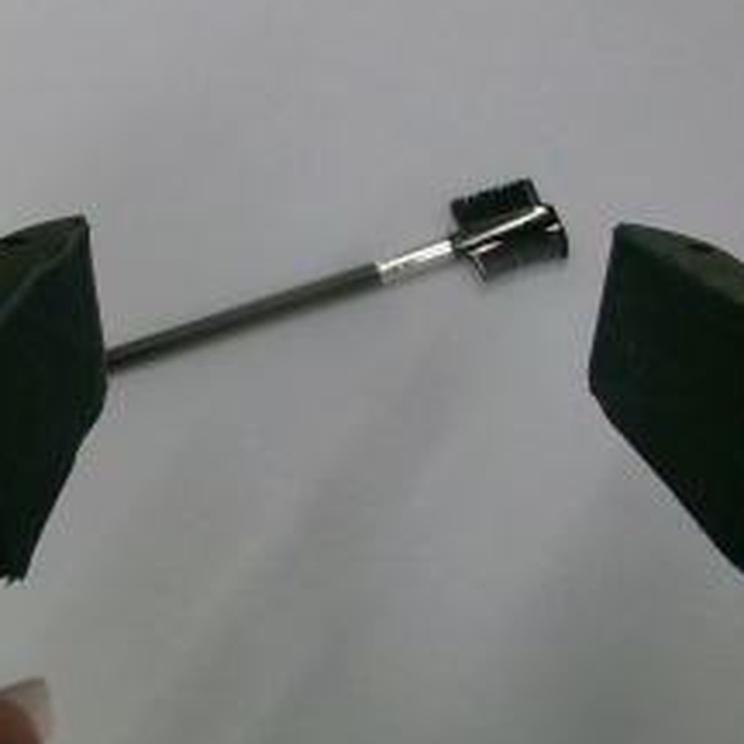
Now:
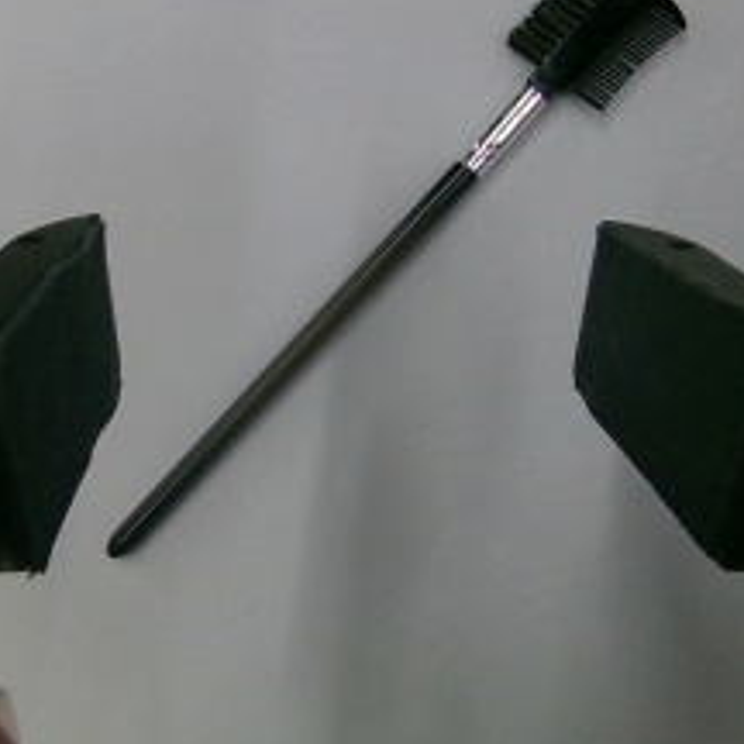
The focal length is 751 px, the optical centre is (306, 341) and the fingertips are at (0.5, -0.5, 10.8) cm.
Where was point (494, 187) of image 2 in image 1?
[390, 292]
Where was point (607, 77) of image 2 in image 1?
[499, 262]
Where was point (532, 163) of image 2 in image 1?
[425, 291]
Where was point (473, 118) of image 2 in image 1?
[407, 238]
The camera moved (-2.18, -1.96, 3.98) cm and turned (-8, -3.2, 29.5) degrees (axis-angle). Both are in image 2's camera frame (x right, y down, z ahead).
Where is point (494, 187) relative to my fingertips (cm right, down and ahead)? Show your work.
Same point in image 1: (390, 292)
Lens distortion: small
With the camera's turn undone = (390, 292) rotated by (8, 3.2, -29.5) degrees = (370, 142)
Parallax in x = 370 - 494 = -124 px
Pixels from centre = 370 - 306 = 64 px
Depth = (focal length * move right - pixels from centre * move ahead) / parallax = (751 * (-2.18) - 64 * 3.98) / (-124) = (-1637.18 - 254.72) / (-124) = -1891.9 / (-124) = 15.3 cm
Right of the camera = (x - centre x) * depth / focal length = (494 - 306) * 15.3 / 751 = 3.8 cm
Down from the camera = (y - centre y) * depth / focal length = (187 - 341) * 15.3 / 751 = -3.1 cm
Offset = (right, down, depth) - fingertips = (3.8, -3.1, 15.3) - (0.5, -0.5, 10.8) = (3.3, -2.6, 4.5) cm
Between the fingers? no
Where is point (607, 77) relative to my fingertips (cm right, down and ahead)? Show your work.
Same point in image 1: (499, 262)
Lens distortion: small
With the camera's turn undone = (499, 262) rotated by (8, 3.2, -29.5) degrees = (455, 55)
Parallax in x = 455 - 607 = -152 px
Pixels from centre = 455 - 306 = 149 px
Depth = (focal length * move right - pixels from centre * move ahead) / parallax = (751 * (-2.18) - 149 * 3.98) / (-152) = (-1637.18 - 593.02) / (-152) = -2230.2 / (-152) = 14.7 cm
Right of the camera = (x - centre x) * depth / focal length = (607 - 306) * 14.7 / 751 = 5.9 cm
Down from the camera = (y - centre y) * depth / focal length = (77 - 341) * 14.7 / 751 = -5.2 cm
Offset = (right, down, depth) - fingertips = (5.9, -5.2, 14.7) - (0.5, -0.5, 10.8) = (5.4, -4.7, 3.9) cm
Between the fingers? no
